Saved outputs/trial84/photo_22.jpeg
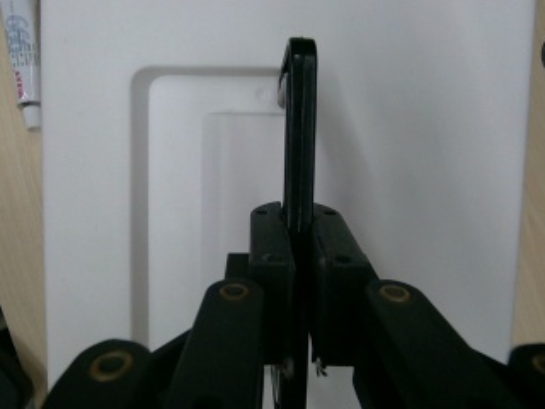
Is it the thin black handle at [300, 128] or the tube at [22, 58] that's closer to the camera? thin black handle
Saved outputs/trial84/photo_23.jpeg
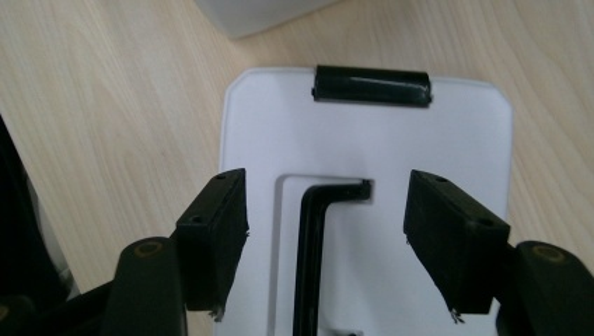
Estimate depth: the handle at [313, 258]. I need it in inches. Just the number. 6.9
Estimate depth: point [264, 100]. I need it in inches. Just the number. 7.1
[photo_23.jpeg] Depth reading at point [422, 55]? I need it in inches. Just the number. 8.1
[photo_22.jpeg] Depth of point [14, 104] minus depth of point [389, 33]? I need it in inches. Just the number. 6.0
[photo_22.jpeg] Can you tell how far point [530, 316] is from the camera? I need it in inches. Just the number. 12.7
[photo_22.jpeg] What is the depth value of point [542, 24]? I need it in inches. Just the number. 13.2
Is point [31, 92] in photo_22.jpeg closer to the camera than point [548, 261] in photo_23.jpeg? Nope.
